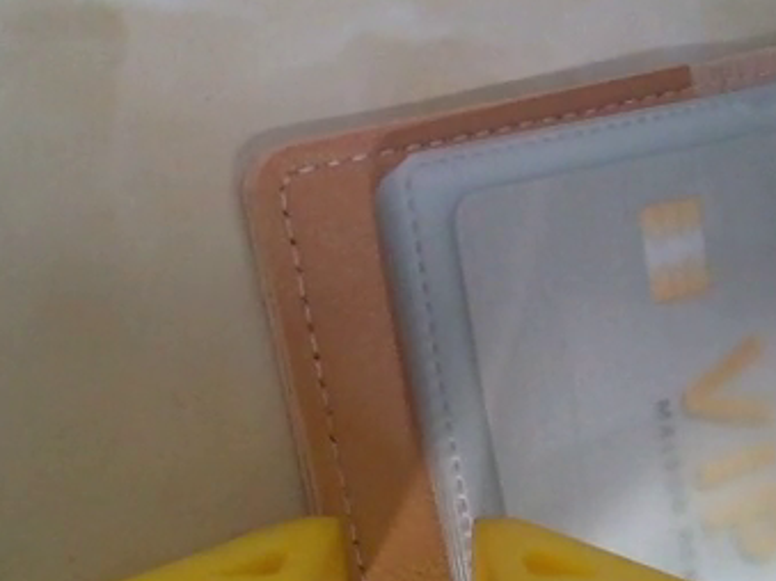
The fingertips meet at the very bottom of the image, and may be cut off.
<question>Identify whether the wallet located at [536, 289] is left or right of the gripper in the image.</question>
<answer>Right</answer>
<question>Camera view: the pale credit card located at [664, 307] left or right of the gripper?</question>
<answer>Right</answer>
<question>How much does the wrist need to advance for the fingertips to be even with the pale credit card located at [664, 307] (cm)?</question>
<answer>About 2 cm</answer>
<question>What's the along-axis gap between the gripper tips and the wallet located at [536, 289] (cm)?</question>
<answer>About 2 cm</answer>
